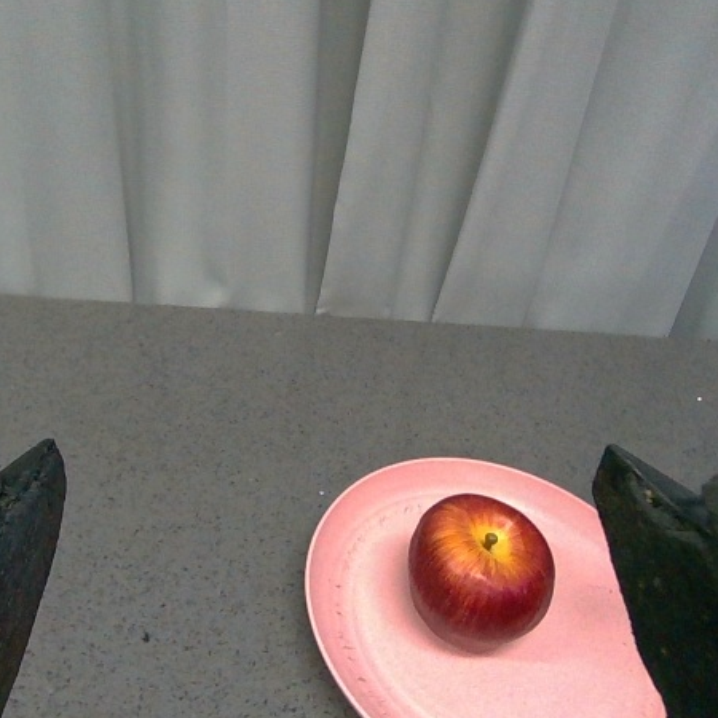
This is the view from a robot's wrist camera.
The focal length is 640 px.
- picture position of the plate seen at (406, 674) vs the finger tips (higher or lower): lower
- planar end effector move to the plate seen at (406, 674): 7 cm right / 27 cm down
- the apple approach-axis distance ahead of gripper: 16 cm
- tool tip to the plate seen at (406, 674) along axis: 14 cm
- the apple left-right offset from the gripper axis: 11 cm right
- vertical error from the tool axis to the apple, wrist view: 20 cm down
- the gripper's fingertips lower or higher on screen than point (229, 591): higher
